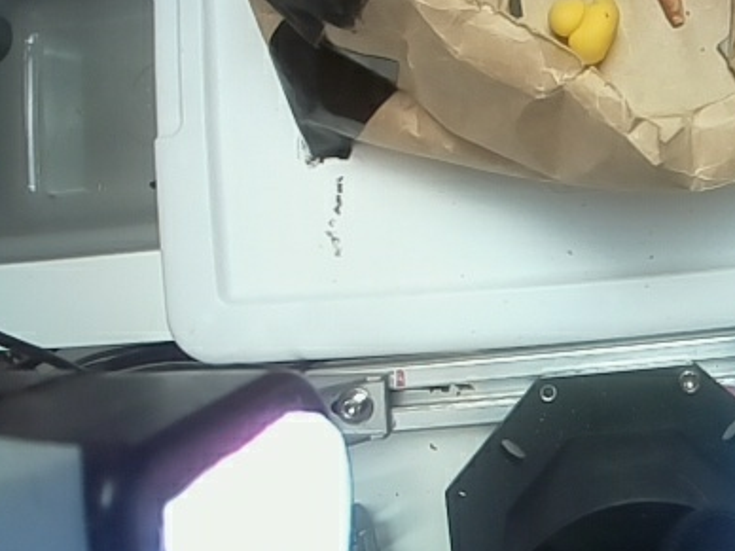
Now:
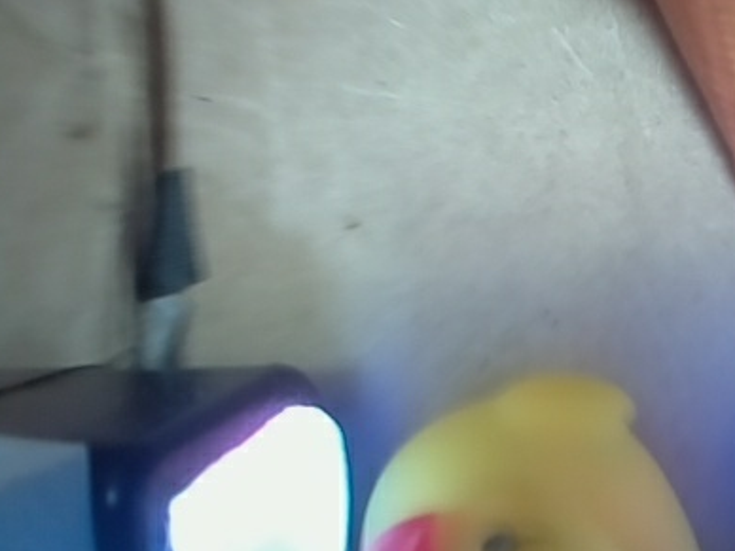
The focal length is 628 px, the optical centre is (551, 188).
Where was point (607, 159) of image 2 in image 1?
out of view
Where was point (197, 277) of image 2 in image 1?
[521, 14]
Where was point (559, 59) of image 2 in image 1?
out of view
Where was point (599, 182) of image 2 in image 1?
out of view
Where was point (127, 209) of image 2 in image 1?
out of view
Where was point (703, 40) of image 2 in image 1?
out of view
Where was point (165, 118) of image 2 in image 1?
out of view
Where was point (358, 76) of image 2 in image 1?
out of view
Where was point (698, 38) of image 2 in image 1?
out of view
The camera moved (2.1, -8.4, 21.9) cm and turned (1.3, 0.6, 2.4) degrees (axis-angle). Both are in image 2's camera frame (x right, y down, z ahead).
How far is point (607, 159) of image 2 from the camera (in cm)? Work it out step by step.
In image 1: out of view, so can't triangulate
Estimated depth ≈ 7.4 cm
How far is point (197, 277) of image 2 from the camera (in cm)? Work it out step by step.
In image 1: (521, 14)
Lens distortion: too large to triangulate
Estimated depth ≈ 7.1 cm
